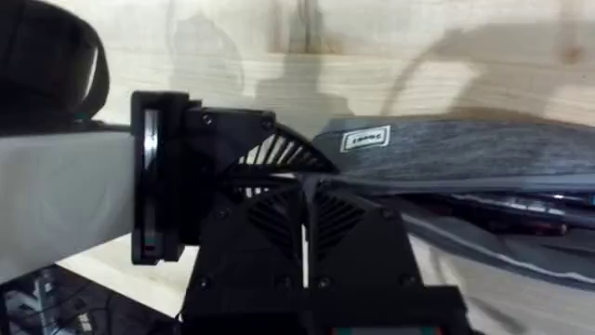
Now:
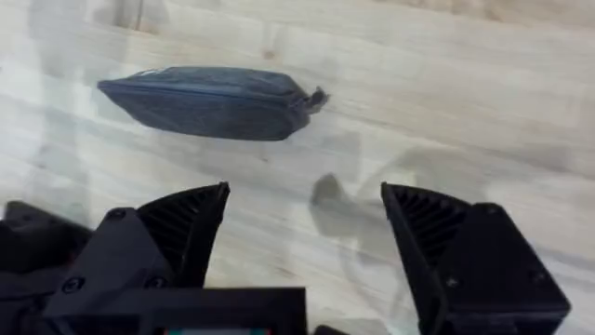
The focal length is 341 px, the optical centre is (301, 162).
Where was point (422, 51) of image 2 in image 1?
out of view
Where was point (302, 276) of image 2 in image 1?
out of view
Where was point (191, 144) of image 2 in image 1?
hidden
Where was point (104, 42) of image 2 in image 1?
[262, 79]
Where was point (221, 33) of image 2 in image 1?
[464, 34]
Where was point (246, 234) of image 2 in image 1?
out of view
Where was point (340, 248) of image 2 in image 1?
out of view
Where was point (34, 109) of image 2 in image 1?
hidden
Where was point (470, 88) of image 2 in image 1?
out of view
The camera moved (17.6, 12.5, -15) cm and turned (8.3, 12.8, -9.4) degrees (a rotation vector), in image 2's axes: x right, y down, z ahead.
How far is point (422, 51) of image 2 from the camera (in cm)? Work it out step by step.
Same point in image 1: out of view, so can't triangulate
Depth ≈ 37.9 cm
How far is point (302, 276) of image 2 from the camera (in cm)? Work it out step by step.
Same point in image 1: out of view, so can't triangulate
Depth ≈ 41.8 cm
